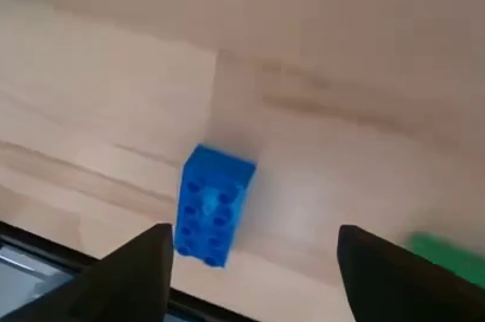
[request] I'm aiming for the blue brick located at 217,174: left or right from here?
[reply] left
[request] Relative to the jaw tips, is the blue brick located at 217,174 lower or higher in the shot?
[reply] higher
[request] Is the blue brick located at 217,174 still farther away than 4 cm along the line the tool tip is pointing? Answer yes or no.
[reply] yes
